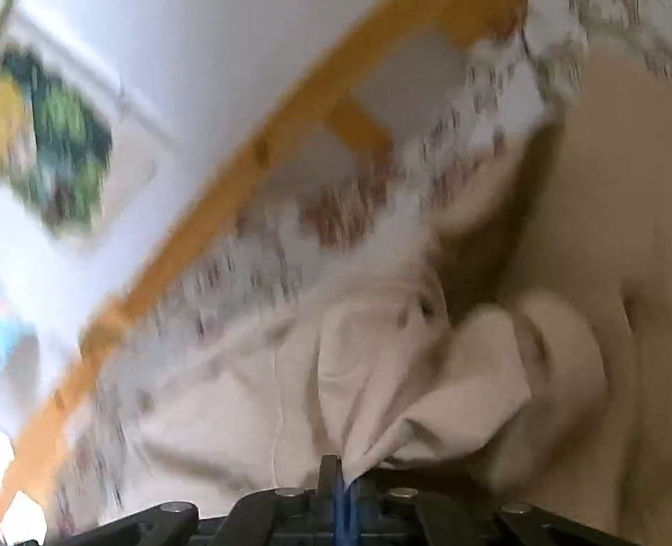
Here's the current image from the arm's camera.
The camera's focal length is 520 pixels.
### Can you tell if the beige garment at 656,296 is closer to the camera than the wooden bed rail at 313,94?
Yes

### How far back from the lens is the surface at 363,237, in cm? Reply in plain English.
The distance between the lens and the surface at 363,237 is 58.0 centimeters.

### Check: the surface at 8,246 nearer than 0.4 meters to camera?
No

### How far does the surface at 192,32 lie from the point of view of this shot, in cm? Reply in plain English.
The surface at 192,32 is at a depth of 67.5 centimeters.

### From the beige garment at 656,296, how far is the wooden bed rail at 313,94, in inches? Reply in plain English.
Going straight from the beige garment at 656,296 to the wooden bed rail at 313,94 covers 20.6 inches.

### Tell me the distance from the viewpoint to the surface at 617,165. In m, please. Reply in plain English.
The depth of the surface at 617,165 is 0.252 meters.

